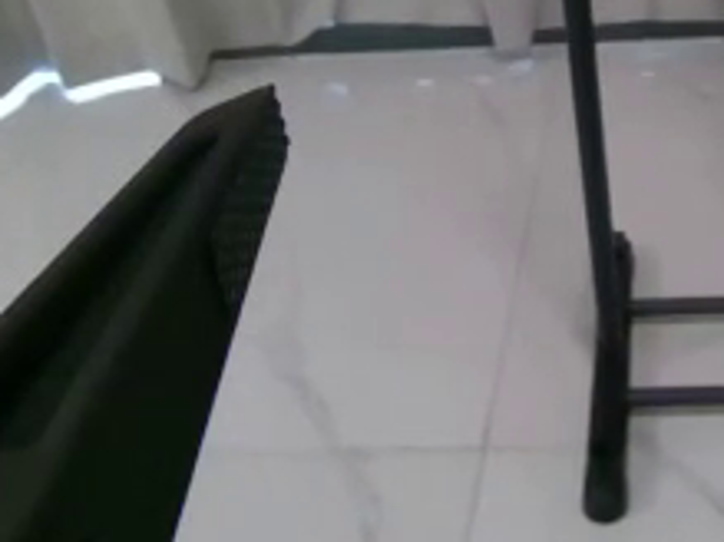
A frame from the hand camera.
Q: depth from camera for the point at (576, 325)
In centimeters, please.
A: 120 centimeters
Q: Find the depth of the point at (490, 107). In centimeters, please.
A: 164 centimeters
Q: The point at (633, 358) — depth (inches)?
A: 45 inches
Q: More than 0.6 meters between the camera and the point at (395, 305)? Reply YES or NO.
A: YES
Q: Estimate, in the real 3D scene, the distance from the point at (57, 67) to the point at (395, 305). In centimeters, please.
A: 90 centimeters
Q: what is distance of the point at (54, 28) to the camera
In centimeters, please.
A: 187 centimeters
